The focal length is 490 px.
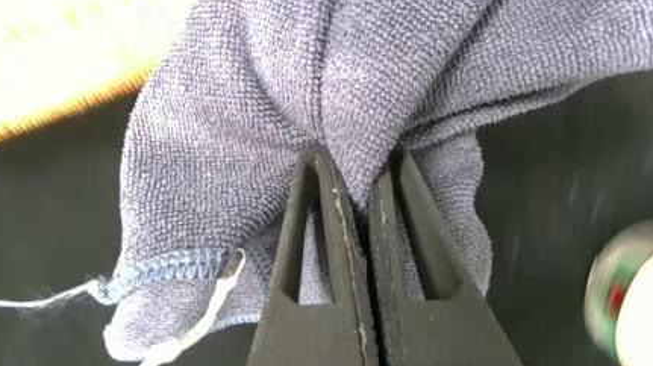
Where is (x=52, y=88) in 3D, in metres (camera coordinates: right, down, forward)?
(-0.131, -0.045, 0.227)

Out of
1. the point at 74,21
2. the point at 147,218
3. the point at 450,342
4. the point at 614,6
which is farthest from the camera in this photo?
the point at 74,21

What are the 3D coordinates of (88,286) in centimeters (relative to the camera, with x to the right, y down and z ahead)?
(-12.0, 5.2, 24.2)

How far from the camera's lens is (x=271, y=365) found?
0.079 m

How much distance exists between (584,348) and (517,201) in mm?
79

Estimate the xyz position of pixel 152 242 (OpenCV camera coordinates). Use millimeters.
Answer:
(-50, 17, 138)

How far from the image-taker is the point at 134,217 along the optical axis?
136 mm

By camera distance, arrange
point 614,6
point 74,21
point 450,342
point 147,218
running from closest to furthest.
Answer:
1. point 450,342
2. point 614,6
3. point 147,218
4. point 74,21

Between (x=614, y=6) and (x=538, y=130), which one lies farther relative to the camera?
(x=538, y=130)

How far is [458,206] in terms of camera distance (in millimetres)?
140

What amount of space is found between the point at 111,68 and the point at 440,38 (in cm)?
17.4

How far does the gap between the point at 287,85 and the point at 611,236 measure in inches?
7.56

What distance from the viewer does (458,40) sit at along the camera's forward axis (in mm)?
110

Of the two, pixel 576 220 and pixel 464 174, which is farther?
pixel 576 220

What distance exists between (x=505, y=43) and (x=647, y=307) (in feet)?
0.498

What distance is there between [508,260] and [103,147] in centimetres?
20.5

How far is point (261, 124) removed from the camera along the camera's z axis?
127 millimetres

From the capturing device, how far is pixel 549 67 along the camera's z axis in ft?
0.381

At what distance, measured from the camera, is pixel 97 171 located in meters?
0.239

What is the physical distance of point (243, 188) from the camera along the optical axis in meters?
0.135

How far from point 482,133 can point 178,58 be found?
0.507 feet

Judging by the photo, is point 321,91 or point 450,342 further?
point 321,91

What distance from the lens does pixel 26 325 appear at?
24.5cm
